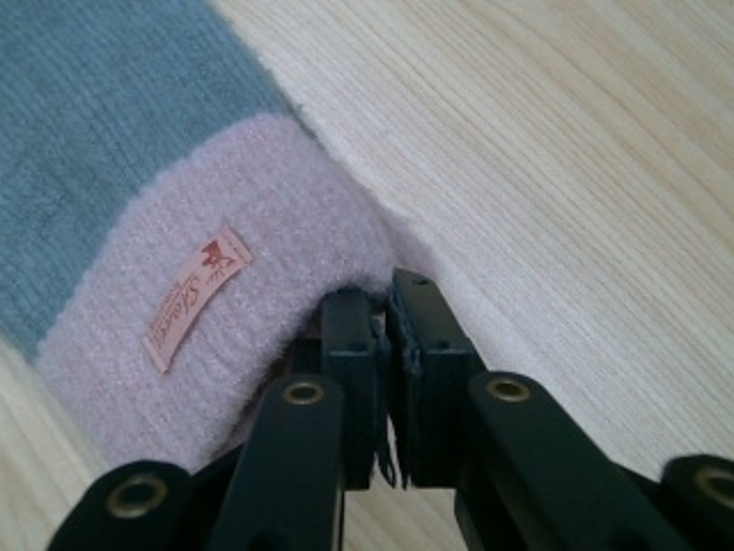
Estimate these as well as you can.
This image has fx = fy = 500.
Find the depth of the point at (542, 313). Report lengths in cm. 16.2cm or so.
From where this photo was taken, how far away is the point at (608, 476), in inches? It's 2.2in away.
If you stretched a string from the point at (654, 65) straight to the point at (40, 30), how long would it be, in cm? The distance is about 20.9cm.
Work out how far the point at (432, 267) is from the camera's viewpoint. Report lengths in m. About 0.161m.
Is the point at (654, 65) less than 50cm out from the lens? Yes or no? yes
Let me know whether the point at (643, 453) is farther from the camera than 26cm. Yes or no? no
